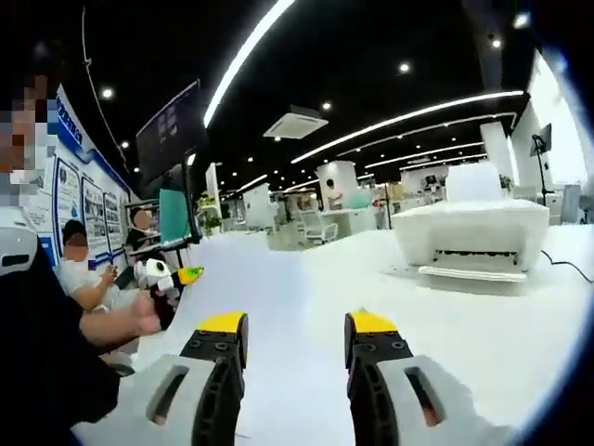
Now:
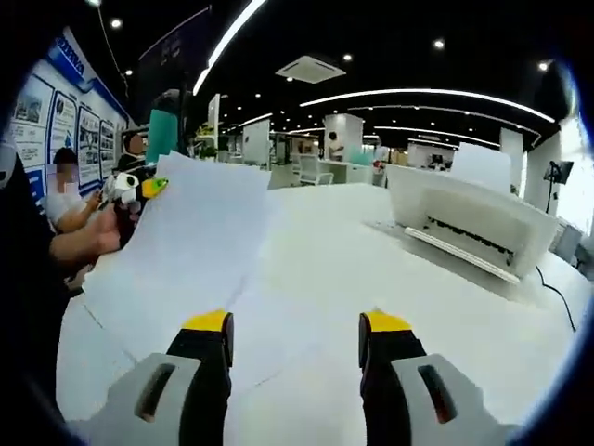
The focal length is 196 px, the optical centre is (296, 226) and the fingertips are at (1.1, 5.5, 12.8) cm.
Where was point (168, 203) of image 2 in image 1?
[201, 286]
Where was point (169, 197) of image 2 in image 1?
[202, 280]
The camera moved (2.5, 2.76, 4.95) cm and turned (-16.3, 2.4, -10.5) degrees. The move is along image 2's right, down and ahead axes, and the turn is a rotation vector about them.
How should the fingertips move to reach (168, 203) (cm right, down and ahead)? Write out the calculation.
In image 1: (201, 286)
Lens distortion: too large to triangulate
Depth by eye ≈ 25.8 cm
Right of the camera ≈ -20.0 cm
Down from the camera ≈ -3.5 cm
From the fingertips = (right, down, depth) − fingertips = (-20.0, -3.5, 25.8) − (1.1, 5.5, 12.8) = (-21.1, -9.0, 13.0) cm
If I closed now, would that point be between the fingertips? no
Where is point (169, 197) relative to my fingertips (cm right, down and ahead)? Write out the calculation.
In image 1: (202, 280)
Lens distortion: too large to triangulate
Depth by eye ≈ 25.9 cm
Right of the camera ≈ -19.9 cm
Down from the camera ≈ -4.5 cm
From the fingertips = (right, down, depth) − fingertips = (-19.9, -4.5, 25.9) − (1.1, 5.5, 12.8) = (-21.0, -10.0, 13.1) cm
If I closed now, would that point be between the fingertips? no
